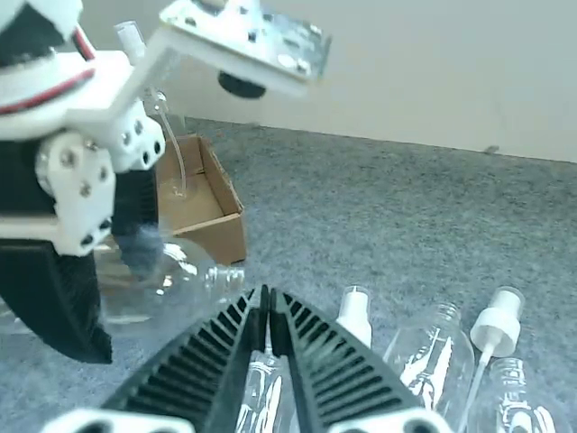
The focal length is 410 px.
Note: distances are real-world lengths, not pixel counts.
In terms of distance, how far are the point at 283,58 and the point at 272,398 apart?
0.589ft

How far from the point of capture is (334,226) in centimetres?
32.9

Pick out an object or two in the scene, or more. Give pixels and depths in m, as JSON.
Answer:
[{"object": "box", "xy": [205, 203], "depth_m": 0.359}]

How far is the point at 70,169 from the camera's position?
10.9cm

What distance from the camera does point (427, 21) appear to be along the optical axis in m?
0.37

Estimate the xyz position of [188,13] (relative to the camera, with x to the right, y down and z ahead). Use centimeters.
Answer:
(-2.4, -4.5, 9.0)

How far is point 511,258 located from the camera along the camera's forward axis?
0.29m

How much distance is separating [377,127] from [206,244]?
0.836 ft

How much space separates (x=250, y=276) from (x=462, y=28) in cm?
28.8

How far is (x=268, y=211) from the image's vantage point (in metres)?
0.35

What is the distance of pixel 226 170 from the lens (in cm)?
41.2

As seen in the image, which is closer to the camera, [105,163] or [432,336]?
[105,163]

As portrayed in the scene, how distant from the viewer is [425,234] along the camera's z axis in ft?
1.04

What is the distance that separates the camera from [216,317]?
0.11m

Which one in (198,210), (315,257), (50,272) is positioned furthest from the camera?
(198,210)

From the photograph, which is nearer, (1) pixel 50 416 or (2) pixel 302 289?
(1) pixel 50 416

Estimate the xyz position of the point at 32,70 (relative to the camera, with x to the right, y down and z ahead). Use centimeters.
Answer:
(-7.3, -4.0, 11.1)

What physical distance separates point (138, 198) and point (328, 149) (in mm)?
284
